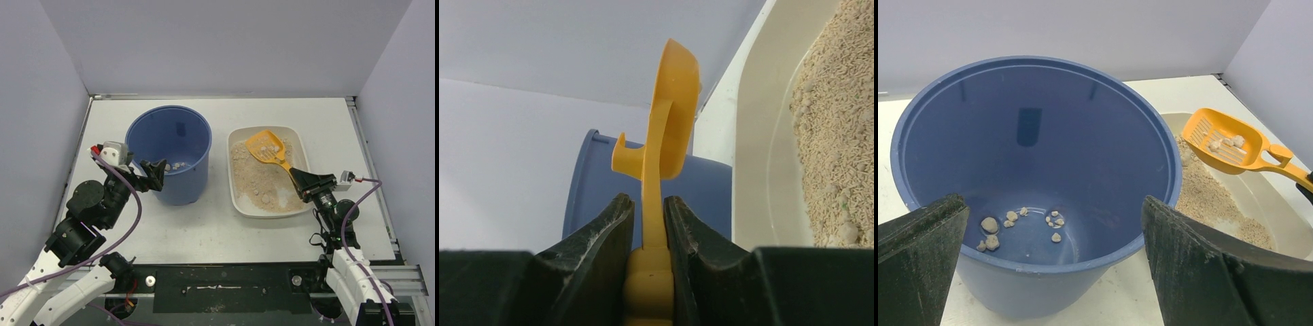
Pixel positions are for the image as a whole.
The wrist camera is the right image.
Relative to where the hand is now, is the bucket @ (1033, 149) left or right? left
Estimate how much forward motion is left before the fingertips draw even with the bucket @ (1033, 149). 210 mm
